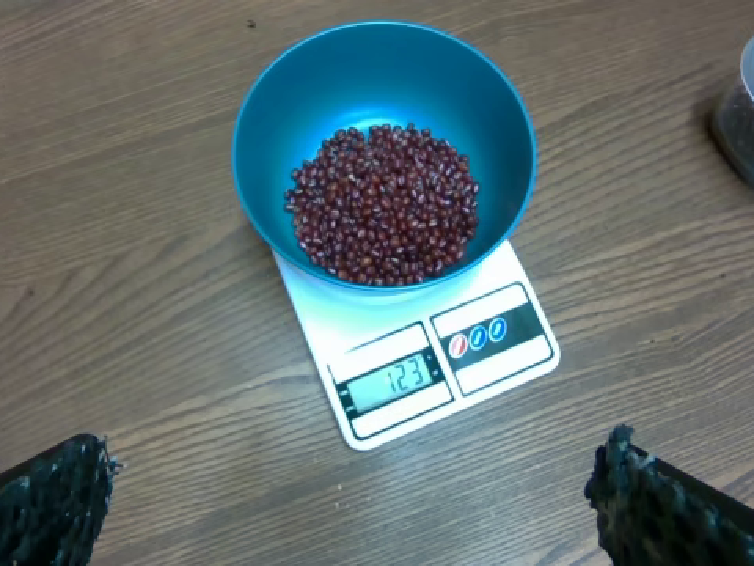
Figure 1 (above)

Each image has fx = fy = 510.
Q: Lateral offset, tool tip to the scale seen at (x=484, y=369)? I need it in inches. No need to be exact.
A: right by 3 inches
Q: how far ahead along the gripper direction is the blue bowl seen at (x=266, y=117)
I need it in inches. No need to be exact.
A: 10 inches
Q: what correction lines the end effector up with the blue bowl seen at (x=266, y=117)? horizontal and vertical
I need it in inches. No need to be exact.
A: left by 2 inches, then up by 1 inch
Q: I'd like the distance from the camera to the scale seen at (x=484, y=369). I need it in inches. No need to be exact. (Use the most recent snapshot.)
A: 13 inches
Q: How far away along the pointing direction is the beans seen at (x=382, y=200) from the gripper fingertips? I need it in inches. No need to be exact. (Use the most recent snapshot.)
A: 10 inches
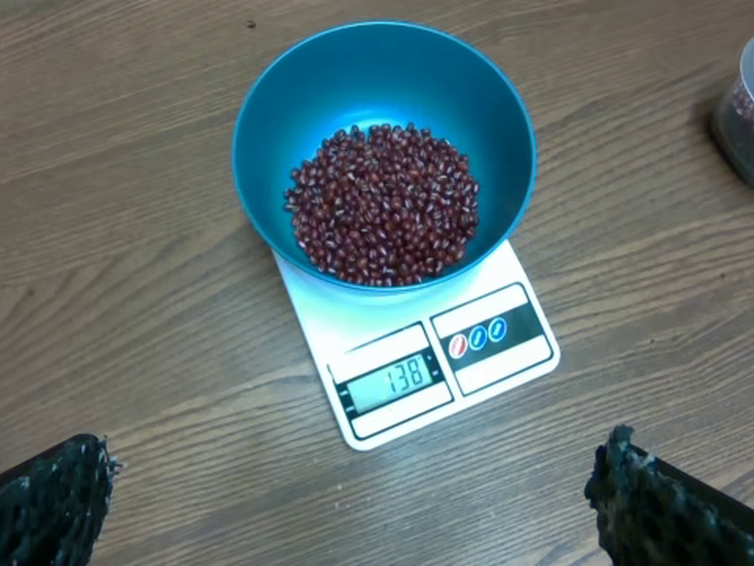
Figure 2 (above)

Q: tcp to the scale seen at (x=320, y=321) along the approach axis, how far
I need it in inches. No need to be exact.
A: 9 inches
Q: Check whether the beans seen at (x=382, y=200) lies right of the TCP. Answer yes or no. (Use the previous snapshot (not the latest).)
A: yes
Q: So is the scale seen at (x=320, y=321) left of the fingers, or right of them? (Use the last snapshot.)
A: left
